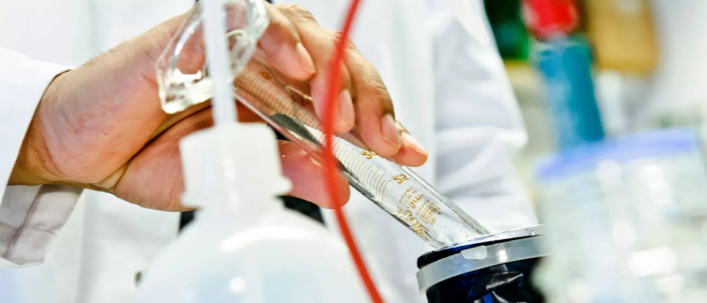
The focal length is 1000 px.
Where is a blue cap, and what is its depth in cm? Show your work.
Pixel: (619, 151)
Opposite edges: (536, 169), (699, 135)
Size in pixels = sqrt((699 - 536)**2 + (169 - 135)**2) = 167 px
Actual size ~ 12.0 cm
Distance from the camera = focal length * actual size / size in pixels = 1000 * 12.0 / 167 = 71.9 cm
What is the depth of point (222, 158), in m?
0.675
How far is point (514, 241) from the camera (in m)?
0.816
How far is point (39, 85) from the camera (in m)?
0.988
